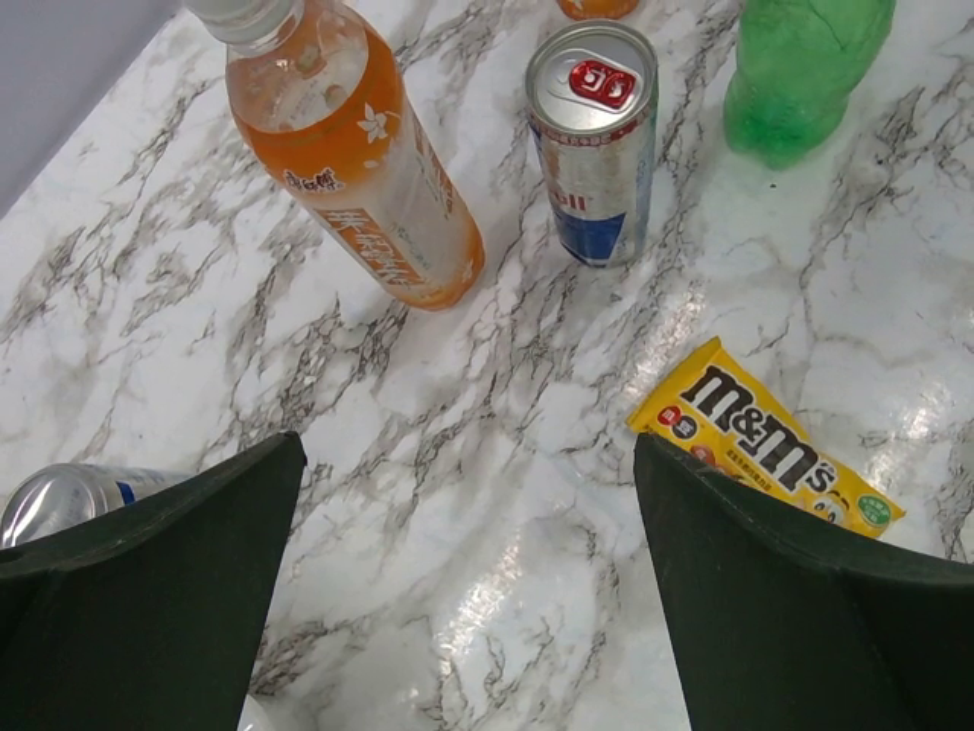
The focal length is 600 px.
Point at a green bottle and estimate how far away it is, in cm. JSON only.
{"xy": [807, 52], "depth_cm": 25.9}
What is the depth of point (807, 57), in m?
0.260
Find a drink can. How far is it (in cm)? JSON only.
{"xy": [589, 82], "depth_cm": 22.9}
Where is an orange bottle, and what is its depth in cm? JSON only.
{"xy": [323, 113], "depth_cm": 19.6}
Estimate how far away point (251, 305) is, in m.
0.397
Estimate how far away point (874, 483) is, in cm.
29.6
